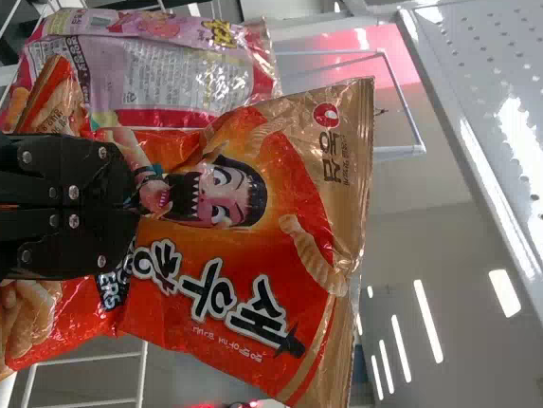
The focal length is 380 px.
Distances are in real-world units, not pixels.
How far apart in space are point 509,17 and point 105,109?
0.381 metres

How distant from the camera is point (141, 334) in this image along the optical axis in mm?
189

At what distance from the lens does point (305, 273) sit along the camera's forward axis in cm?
15.8

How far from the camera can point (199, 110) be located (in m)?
0.280

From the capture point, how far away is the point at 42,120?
168mm

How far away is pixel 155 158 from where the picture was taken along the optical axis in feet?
0.607

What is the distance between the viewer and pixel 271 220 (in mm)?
157

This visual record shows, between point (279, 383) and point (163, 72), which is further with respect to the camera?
point (163, 72)

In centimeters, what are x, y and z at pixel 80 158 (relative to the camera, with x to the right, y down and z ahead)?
(-7.0, -1.7, 13.5)

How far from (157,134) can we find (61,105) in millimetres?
46

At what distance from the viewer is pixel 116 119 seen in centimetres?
28.1

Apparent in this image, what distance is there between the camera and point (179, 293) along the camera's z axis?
0.575ft

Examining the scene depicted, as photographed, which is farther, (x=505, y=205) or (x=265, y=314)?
(x=505, y=205)

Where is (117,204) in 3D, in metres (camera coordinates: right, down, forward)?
(-0.064, 0.000, 0.155)

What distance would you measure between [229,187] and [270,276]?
0.140 feet

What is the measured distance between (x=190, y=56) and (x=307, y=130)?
16.9 centimetres

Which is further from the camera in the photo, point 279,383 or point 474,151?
point 474,151

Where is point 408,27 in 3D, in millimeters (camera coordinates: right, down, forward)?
(137, -177, 374)

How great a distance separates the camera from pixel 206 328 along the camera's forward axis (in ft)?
0.571

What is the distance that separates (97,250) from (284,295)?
78mm

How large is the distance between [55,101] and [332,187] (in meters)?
0.134
